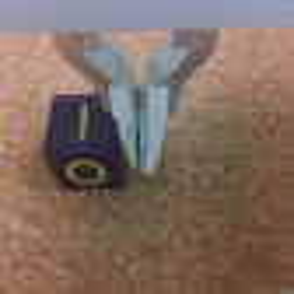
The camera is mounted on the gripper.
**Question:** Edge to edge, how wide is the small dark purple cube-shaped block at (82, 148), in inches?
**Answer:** 1.2in

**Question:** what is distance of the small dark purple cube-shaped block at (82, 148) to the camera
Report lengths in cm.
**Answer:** 16.0cm

